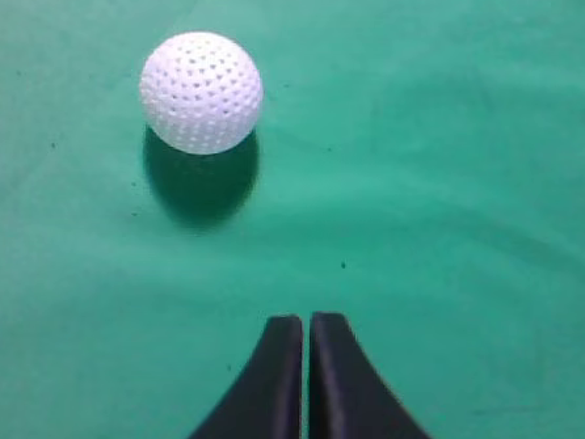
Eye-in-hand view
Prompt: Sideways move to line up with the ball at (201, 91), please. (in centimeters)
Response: 3.2 cm to the left.

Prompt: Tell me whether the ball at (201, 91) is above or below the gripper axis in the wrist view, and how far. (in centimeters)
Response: 3.2 cm up.

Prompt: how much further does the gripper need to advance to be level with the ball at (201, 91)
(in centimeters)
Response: 9.1 cm.

